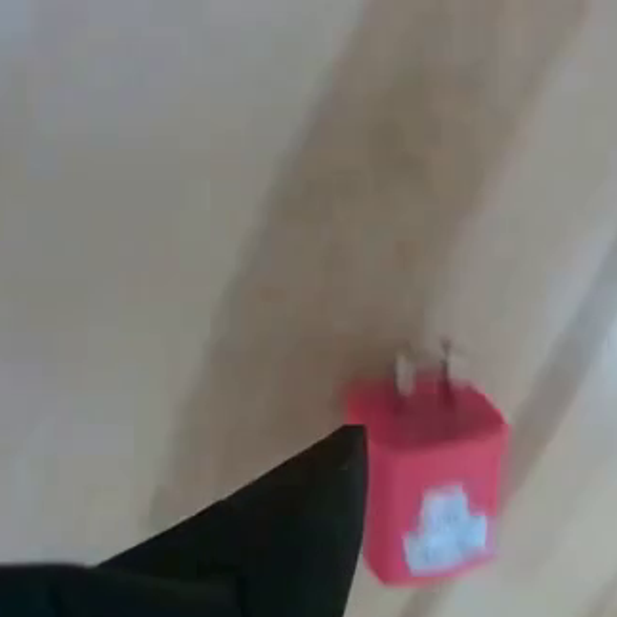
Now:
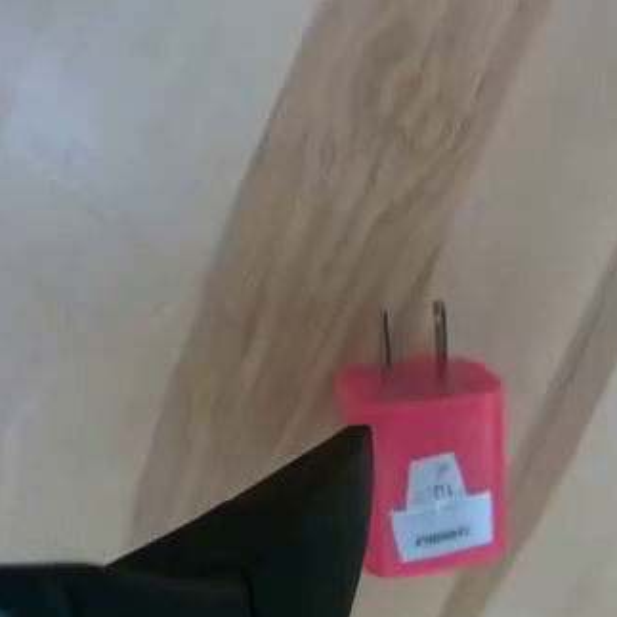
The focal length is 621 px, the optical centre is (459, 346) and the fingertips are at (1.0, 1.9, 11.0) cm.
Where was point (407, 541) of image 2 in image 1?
[416, 556]
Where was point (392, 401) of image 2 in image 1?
[406, 433]
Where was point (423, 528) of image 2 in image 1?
[430, 546]
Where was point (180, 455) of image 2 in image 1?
[194, 465]
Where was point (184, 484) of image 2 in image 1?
[199, 488]
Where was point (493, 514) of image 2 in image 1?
[487, 530]
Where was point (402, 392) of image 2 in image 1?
[413, 425]
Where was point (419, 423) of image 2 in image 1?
[430, 454]
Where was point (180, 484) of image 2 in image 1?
[195, 489]
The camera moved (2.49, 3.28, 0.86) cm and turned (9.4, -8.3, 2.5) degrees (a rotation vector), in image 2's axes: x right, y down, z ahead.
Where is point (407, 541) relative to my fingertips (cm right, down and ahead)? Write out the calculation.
Same point in image 1: (416, 556)
Lens distortion: small
Corrected for the turn = (416, 556) rotated by (-9.4, 8.3, -2.5) degrees = (519, 678)
Shift in y = 678 - 541 = 137 px
Pixels from centre = 678 - 346 = 332 px
Depth = (focal length * move down - pixels from centre * move ahead) / shift = (621 * 3.28 - 332 * 0.86) / 137 = (2036.88 - 285.52) / 137 = 1751.36 / 137 = 12.8 cm
Right of the camera = (x - centre x) * depth / focal length = (407 - 459) * 12.8 / 621 = -1.1 cm
Down from the camera = (y - centre y) * depth / focal length = (541 - 346) * 12.8 / 621 = 4.0 cm
From the fingertips = (right, down, depth) - fingertips = (-1.1, 4.0, 12.8) - (1.0, 1.9, 11.0) = (-2.1, 2.1, 1.8) cm
Between the fingers? no
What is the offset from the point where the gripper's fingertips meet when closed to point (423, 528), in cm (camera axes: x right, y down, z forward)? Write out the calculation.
Same point in image 1: (430, 546)
Lens distortion: small
Corrected for the turn = (430, 546) rotated by (-9.4, 8.3, -2.5) degrees = (533, 666)
Shift in y = 666 - 528 = 138 px
Pixels from centre = 666 - 346 = 320 px
Depth = (focal length * move down - pixels from centre * move ahead) / shift = (621 * 3.28 - 320 * 0.86) / 138 = (2036.88 - 275.2) / 138 = 1761.68 / 138 = 12.8 cm
Right of the camera = (x - centre x) * depth / focal length = (423 - 459) * 12.8 / 621 = -0.7 cm
Down from the camera = (y - centre y) * depth / focal length = (528 - 346) * 12.8 / 621 = 3.8 cm
From the fingertips = (right, down, depth) - fingertips = (-0.7, 3.8, 12.8) - (1.0, 1.9, 11.0) = (-1.7, 1.9, 1.8) cm
Between the fingers? no
